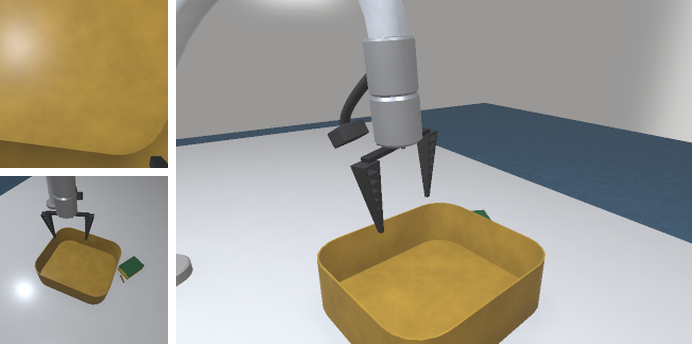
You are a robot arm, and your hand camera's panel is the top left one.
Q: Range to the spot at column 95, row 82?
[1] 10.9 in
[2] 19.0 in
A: [1] 10.9 in
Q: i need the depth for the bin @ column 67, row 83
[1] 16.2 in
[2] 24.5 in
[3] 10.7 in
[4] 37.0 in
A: [3] 10.7 in
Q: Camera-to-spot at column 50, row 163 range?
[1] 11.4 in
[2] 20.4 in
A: [1] 11.4 in
